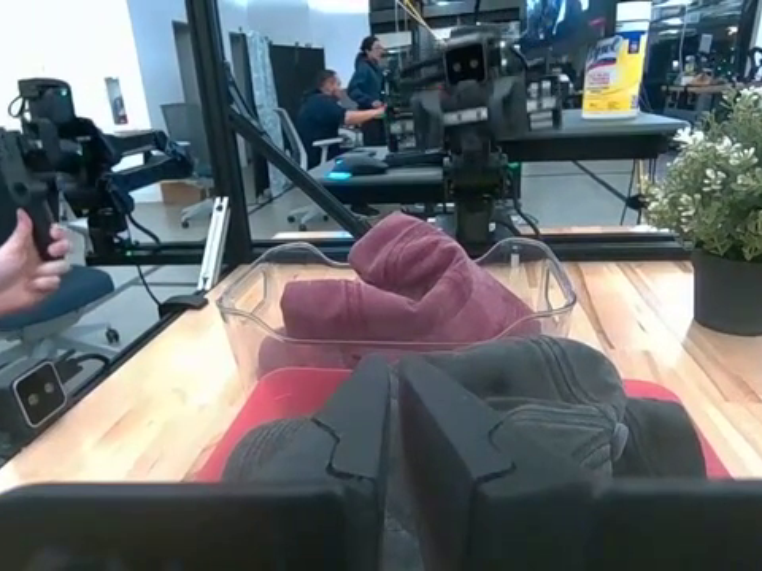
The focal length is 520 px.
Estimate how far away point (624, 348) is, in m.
0.484
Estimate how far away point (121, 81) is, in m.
3.673
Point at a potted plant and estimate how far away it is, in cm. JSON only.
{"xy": [753, 199], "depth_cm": 40.7}
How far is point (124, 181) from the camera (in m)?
0.862
